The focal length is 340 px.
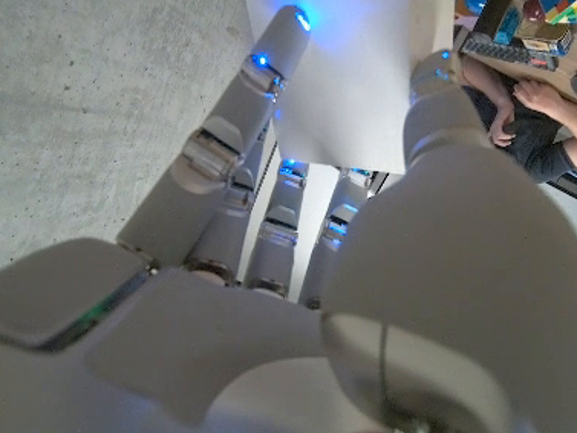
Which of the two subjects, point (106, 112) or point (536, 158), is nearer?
point (106, 112)

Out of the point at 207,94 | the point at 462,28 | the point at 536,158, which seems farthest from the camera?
the point at 536,158

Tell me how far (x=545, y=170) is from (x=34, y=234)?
4.885 ft

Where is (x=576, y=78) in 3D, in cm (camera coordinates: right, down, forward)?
(78.0, -34.5, 82.2)

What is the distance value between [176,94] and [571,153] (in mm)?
1281

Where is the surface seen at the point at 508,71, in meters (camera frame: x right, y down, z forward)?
(0.758, -0.461, 1.069)

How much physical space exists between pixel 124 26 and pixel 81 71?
10.3 cm

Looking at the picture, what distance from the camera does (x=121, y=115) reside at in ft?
2.26

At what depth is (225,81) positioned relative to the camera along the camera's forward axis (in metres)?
1.07

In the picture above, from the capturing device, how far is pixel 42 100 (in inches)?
20.31

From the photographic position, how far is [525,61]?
0.86 meters

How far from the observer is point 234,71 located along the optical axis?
3.642ft

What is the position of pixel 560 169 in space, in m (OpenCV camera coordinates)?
(1.000, -0.160, 1.124)

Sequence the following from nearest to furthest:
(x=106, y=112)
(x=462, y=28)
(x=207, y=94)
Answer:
(x=106, y=112), (x=462, y=28), (x=207, y=94)

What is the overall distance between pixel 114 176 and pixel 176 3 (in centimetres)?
34.6

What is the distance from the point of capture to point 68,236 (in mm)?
700

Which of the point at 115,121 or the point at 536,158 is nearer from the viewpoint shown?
the point at 115,121

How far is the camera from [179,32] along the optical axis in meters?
0.74

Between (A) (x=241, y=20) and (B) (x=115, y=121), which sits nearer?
(B) (x=115, y=121)

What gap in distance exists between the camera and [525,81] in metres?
1.02

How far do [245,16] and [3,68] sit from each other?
70.7cm

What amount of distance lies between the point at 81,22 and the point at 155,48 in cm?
18.3

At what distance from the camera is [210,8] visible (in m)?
0.81
